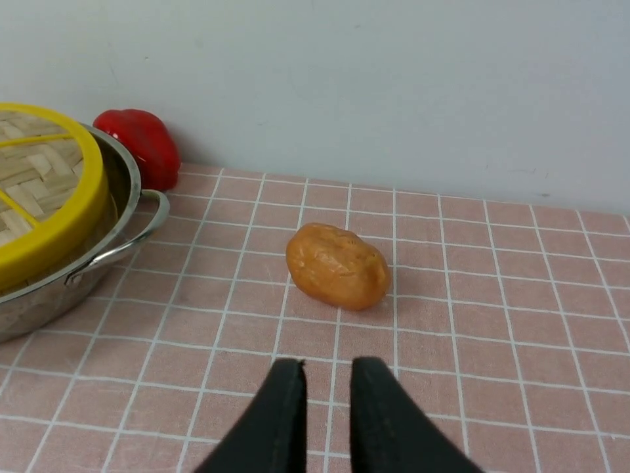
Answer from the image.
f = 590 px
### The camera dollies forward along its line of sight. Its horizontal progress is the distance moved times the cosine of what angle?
40°

